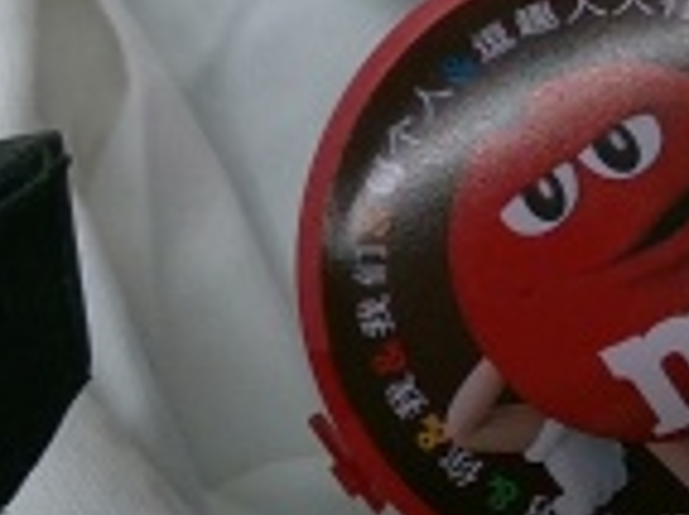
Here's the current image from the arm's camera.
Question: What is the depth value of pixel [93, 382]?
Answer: Estimated at 14.2 centimeters.

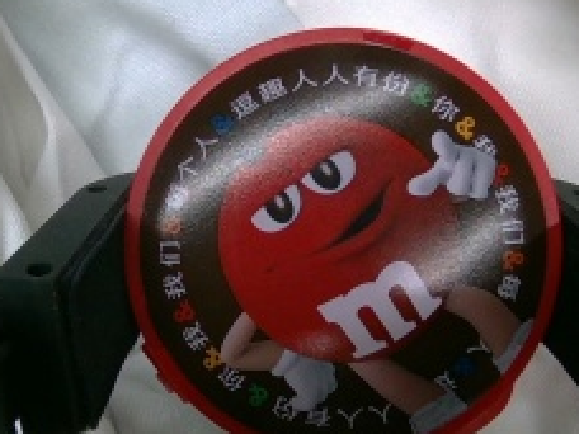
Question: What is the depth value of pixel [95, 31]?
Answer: Estimated at 16.0 centimeters.

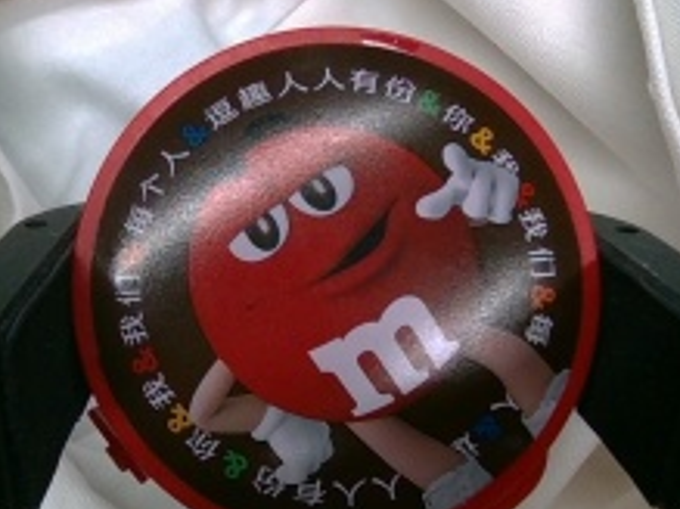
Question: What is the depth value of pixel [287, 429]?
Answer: Estimated at 8.0 centimeters.

